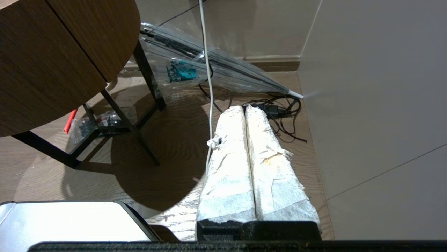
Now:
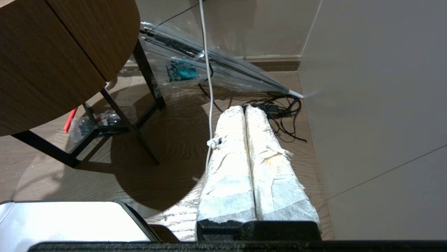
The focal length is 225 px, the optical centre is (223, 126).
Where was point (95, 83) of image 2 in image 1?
[96, 83]
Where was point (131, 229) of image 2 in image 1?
[131, 229]
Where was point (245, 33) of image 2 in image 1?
[245, 33]
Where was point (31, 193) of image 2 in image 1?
[32, 193]
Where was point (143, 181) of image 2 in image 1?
[143, 181]
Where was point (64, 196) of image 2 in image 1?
[64, 197]
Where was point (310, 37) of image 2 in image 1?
[310, 37]
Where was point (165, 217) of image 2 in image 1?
[165, 217]
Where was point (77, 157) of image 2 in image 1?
[78, 158]
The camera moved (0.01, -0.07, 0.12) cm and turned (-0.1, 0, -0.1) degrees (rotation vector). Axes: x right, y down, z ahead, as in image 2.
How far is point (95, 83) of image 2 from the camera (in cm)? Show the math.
In image 1: (96, 83)
Lens distortion: small
Without the rotation = (96, 83) rotated by (0.1, 0, 0.1) degrees = (96, 82)
Parallax in x = 96 - 95 = 1 px, too small to triangulate
Estimated depth ≈ 33.6 cm
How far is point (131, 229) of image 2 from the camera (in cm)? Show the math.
In image 1: (131, 229)
Lens distortion: small
Without the rotation = (131, 229) rotated by (0.1, 0, 0.1) degrees = (131, 228)
Parallax in y = 228 - 229 = -1 px, too small to triangulate
Estimated depth ≈ 41.2 cm
